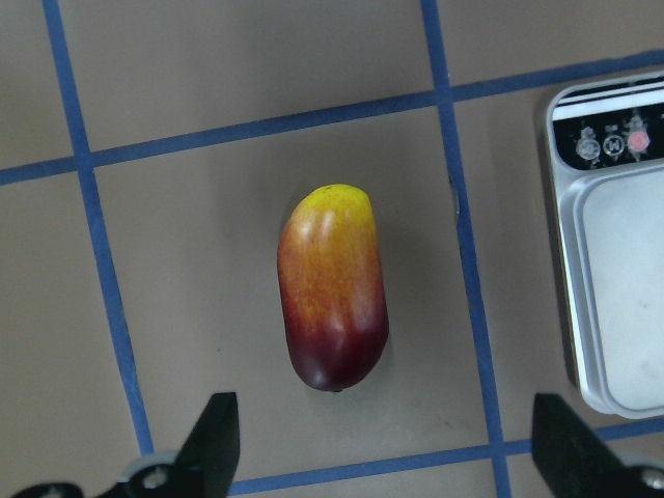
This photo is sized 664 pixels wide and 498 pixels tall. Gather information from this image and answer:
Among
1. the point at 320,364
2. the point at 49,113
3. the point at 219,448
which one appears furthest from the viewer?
the point at 49,113

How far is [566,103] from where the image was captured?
29.0 cm

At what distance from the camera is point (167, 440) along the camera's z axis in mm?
337

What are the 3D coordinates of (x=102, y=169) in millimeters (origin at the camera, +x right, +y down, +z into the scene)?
(-153, -50, 311)

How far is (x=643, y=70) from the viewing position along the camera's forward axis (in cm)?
30.3

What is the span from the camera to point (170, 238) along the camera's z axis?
12.48 inches

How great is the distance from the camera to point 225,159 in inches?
12.20

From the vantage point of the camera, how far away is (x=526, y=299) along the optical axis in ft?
1.06

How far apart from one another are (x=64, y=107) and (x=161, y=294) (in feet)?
0.43

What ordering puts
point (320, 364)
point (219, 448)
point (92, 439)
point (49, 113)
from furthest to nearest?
point (92, 439) → point (49, 113) → point (320, 364) → point (219, 448)

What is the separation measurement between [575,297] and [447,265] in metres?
0.08

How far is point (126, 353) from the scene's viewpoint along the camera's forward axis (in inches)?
12.92

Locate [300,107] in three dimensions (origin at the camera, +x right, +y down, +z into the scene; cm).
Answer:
(-2.5, -8.8, 30.6)

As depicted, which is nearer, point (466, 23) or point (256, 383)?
point (466, 23)

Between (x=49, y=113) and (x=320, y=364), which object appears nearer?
(x=320, y=364)

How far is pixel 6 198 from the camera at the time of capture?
0.31 metres

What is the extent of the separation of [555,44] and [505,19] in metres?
0.04

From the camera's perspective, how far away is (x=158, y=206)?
0.31 metres

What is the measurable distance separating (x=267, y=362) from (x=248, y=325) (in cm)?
2.9

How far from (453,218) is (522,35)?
0.12m

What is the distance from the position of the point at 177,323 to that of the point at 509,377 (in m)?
0.23

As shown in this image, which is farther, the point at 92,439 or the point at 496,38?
the point at 92,439

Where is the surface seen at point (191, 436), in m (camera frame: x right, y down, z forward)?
(-0.035, 0.044, 0.113)
